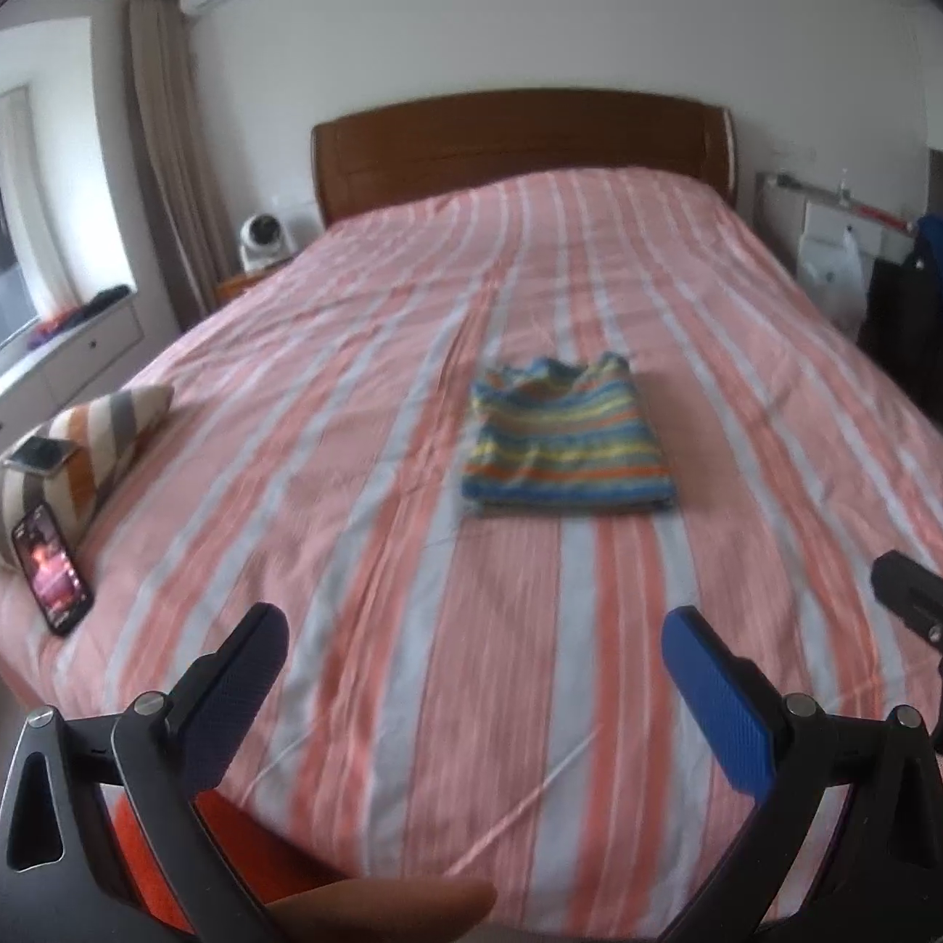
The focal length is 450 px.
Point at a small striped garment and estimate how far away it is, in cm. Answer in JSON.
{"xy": [564, 443], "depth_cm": 42.0}
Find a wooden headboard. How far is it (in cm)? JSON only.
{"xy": [521, 146], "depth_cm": 146.7}
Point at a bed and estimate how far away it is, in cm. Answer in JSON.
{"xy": [405, 581], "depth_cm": 32.7}
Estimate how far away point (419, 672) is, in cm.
27.2
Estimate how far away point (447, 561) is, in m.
0.338
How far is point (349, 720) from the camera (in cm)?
25.2
